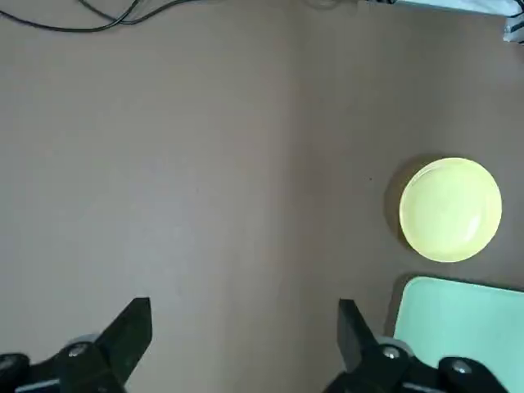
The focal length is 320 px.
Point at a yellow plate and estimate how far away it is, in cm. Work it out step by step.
Pixel: (450, 212)
Endpoints: (450, 158), (450, 261)
Apparent size = 261 - 158 = 103 px
Real size ≈ 18.4 cm
Distance from the camera = focal length * real size / apparent size = 320 * 18.4 / 103 = 57.2 cm
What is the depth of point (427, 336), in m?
0.587
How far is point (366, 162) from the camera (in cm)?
55.6
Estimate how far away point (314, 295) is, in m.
0.574
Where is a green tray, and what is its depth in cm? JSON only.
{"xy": [448, 318], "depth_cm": 58.6}
